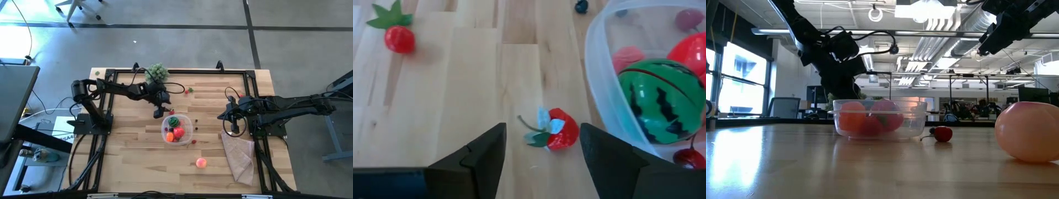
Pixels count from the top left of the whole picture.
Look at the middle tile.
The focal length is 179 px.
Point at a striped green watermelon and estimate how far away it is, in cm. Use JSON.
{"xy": [662, 105], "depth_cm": 11.0}
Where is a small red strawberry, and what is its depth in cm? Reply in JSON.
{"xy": [562, 131], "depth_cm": 13.3}
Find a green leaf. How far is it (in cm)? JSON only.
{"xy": [390, 18], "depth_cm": 18.0}
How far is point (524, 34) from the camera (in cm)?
19.4
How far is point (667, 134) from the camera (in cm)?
11.4
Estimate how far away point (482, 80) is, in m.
0.17
